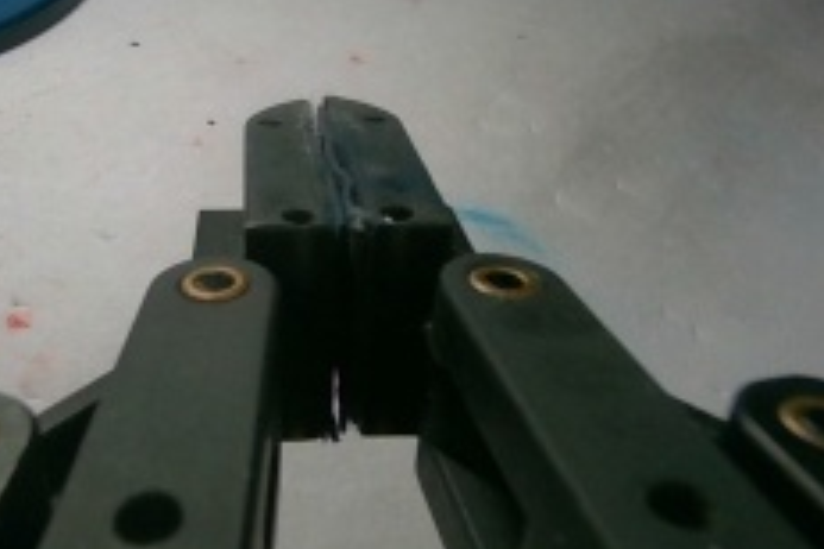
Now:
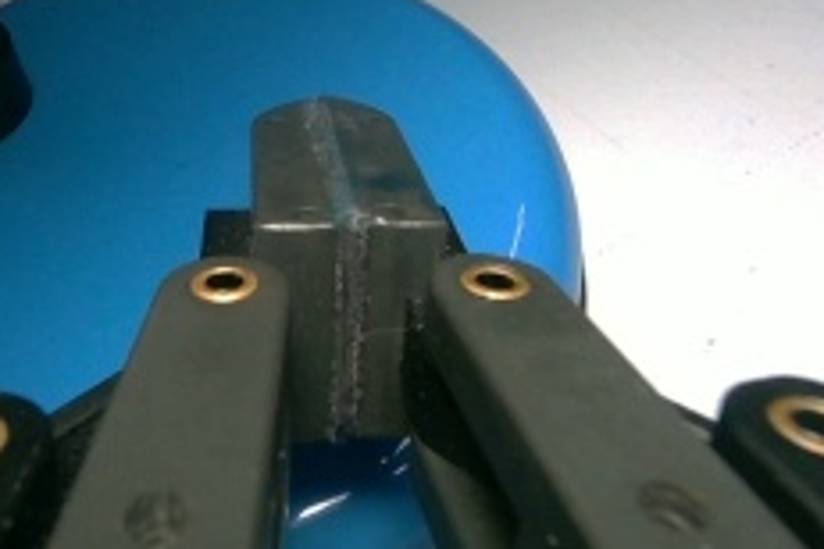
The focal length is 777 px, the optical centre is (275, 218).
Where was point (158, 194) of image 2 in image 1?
out of view
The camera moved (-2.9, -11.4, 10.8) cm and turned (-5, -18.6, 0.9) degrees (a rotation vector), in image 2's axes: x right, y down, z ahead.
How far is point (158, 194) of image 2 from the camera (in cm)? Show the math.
In image 1: out of view, so can't triangulate
Depth ≈ 12.6 cm
